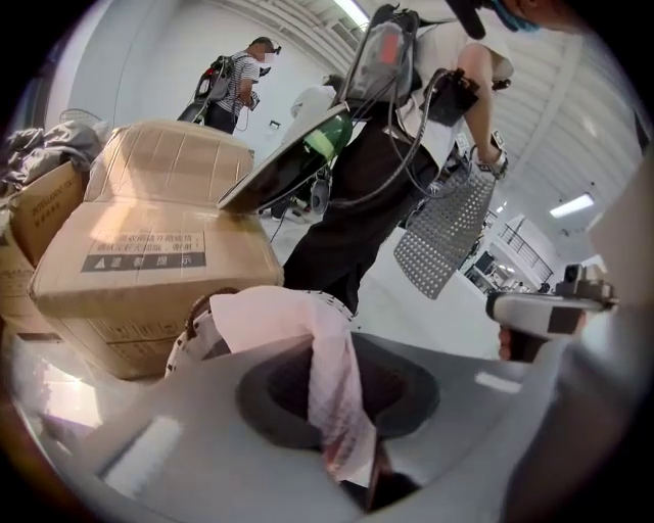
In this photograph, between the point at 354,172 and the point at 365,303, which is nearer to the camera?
the point at 354,172

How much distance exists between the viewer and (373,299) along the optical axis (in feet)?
4.166

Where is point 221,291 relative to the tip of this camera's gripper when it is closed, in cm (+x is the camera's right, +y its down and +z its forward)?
(-17.5, -0.5, 9.5)

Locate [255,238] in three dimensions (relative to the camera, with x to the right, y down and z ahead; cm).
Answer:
(-17.8, -5.1, 34.6)

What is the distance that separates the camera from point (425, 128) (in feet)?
0.827

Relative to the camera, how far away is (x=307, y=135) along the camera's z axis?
24.5 centimetres

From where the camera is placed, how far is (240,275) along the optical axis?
0.799ft

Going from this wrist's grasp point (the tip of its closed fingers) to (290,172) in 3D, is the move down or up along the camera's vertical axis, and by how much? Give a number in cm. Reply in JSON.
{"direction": "up", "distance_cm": 23.7}

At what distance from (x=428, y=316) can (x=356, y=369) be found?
1467 millimetres

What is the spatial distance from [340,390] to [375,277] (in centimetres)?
153.8

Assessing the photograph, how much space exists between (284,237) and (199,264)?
44.92 inches

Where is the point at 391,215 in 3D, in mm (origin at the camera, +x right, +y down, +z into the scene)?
(162, -118, 383)

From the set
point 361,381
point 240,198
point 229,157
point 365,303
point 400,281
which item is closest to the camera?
point 361,381

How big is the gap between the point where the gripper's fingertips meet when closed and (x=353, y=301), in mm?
595

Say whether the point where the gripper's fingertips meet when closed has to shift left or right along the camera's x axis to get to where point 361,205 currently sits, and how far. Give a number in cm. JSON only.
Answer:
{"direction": "right", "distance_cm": 7.0}

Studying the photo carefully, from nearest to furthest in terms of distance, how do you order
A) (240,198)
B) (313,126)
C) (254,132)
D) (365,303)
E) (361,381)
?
(361,381), (313,126), (240,198), (365,303), (254,132)

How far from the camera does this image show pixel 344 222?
0.414 m

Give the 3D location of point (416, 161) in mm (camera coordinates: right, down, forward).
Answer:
(198, -226, 294)

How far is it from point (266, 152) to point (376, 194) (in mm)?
2670

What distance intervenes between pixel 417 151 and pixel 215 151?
59.1 centimetres

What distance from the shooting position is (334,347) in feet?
0.290

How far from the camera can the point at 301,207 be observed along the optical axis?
2.075 m

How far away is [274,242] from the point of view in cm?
118.0

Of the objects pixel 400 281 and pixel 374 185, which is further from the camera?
pixel 400 281

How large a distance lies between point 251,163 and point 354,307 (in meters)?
0.726

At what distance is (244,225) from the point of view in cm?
36.6

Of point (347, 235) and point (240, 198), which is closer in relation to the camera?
point (240, 198)
